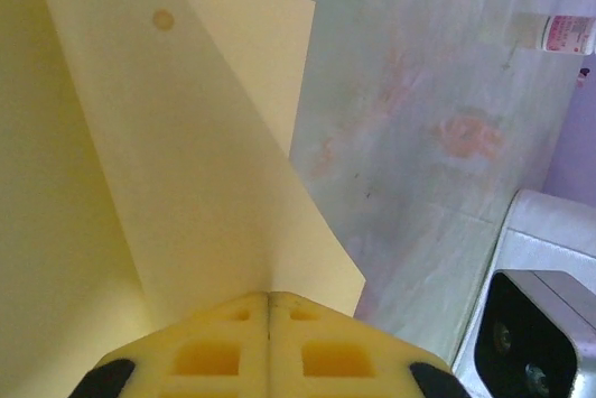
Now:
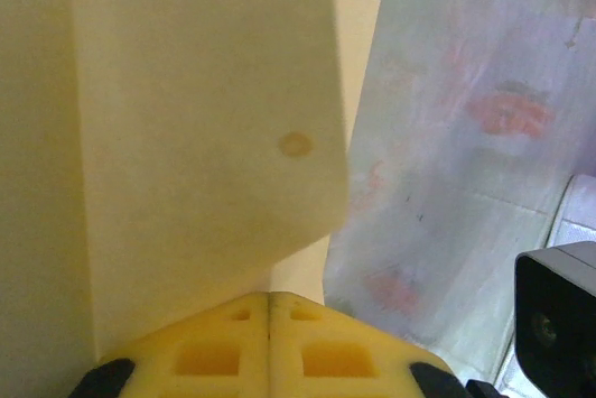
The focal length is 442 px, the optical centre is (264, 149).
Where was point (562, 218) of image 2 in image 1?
[508, 227]
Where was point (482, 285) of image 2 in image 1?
[428, 275]
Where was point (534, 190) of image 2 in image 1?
[478, 195]
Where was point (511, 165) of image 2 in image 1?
[453, 167]
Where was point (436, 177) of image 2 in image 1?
[381, 163]
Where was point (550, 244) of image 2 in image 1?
[497, 251]
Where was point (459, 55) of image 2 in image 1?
[400, 62]
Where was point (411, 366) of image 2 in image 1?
on the gripper
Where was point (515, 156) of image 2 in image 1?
[457, 159]
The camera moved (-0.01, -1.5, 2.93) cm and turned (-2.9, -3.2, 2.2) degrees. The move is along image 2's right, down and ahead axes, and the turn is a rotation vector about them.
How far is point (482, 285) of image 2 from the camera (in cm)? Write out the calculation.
Same point in image 1: (428, 275)
Lens distortion: small
With the camera's turn undone = (428, 275) rotated by (2.9, 3.2, -2.2) degrees = (459, 247)
Shift in y = 247 - 285 = -38 px
Pixels from centre = 247 - 149 = 98 px
Depth = (focal length * move down - pixels from centre * move ahead) / shift = (442 * (-1.5) - 98 * 2.93) / (-38) = (-663 - 287.14) / (-38) = -950.14 / (-38) = 25.0 cm
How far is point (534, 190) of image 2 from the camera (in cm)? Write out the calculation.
Same point in image 1: (478, 195)
Lens distortion: small
With the camera's turn undone = (478, 195) rotated by (2.9, 3.2, -2.2) degrees = (510, 165)
Shift in y = 165 - 190 = -25 px
Pixels from centre = 165 - 149 = 16 px
Depth = (focal length * move down - pixels from centre * move ahead) / shift = (442 * (-1.5) - 16 * 2.93) / (-25) = (-663 - 46.88) / (-25) = -709.88 / (-25) = 28.4 cm
